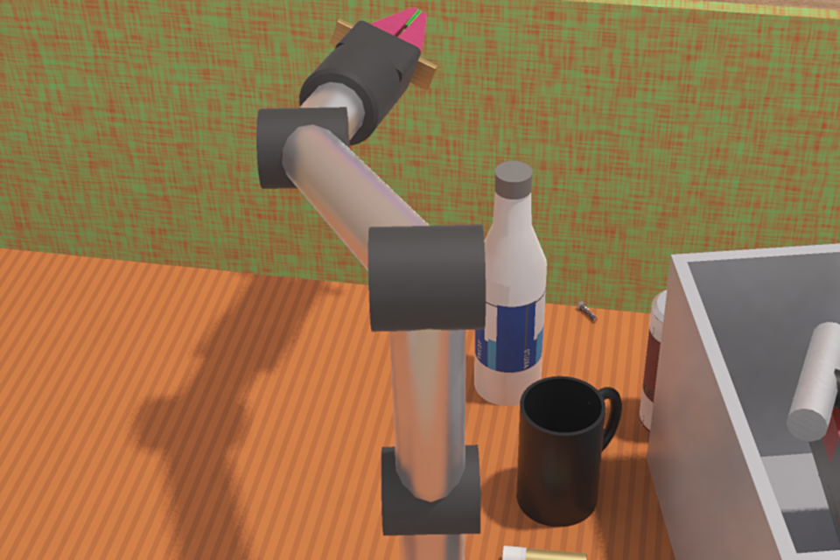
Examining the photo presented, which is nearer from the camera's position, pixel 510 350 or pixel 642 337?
pixel 510 350

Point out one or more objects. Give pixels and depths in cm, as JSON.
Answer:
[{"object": "bottle", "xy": [511, 293], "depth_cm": 116.6}]

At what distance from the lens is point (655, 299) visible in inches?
45.35

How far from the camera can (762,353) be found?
111.5 cm

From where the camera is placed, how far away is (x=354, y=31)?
1160mm

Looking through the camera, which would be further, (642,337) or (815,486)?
(642,337)

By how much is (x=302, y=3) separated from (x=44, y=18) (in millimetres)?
318

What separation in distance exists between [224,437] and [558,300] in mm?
662

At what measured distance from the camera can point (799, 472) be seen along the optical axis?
1.176 metres

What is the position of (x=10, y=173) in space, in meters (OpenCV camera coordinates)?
(-0.527, -0.137, 1.809)

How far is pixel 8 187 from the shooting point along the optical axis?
5.987 feet

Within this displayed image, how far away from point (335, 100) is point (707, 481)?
1.291 feet

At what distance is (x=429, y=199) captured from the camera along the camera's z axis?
5.629ft

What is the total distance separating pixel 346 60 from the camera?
3.609ft

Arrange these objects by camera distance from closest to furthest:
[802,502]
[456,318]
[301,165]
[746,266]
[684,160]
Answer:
[456,318] → [301,165] → [746,266] → [802,502] → [684,160]

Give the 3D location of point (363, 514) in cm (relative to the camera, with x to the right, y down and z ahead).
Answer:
(-4.6, 19.2, 115.1)

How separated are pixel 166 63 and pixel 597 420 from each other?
2.652 feet

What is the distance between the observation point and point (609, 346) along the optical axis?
1.306 meters
